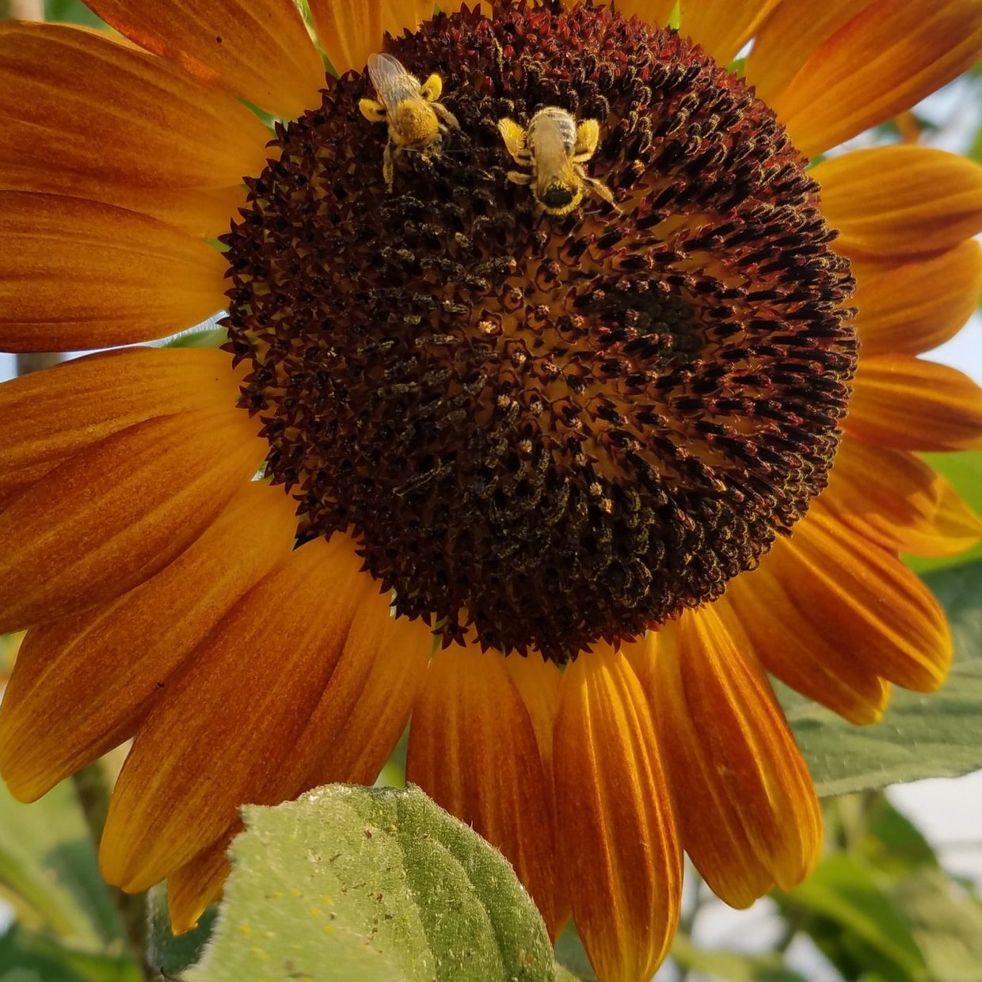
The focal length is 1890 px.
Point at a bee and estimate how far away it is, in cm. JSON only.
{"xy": [405, 111], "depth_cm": 22.1}
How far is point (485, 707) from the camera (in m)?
0.24
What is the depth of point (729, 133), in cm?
24.8
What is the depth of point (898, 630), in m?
0.26
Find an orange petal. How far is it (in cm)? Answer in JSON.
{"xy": [84, 532], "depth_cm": 21.5}
